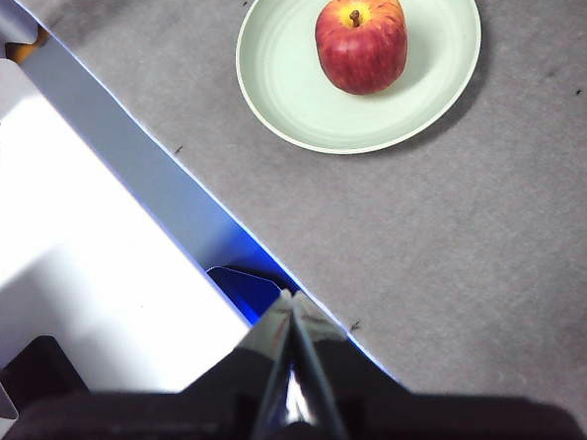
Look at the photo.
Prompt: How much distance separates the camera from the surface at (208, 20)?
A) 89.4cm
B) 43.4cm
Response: B

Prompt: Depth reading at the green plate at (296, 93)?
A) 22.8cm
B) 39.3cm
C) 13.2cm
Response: B

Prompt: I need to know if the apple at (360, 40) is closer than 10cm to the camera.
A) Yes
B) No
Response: B

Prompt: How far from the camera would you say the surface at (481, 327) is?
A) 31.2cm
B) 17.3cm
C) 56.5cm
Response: A

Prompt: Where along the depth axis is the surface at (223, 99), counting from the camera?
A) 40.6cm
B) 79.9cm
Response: A

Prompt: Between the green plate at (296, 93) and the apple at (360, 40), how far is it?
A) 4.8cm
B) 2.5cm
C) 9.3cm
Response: C

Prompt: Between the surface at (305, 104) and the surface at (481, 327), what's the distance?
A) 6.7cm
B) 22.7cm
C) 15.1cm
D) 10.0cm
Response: B

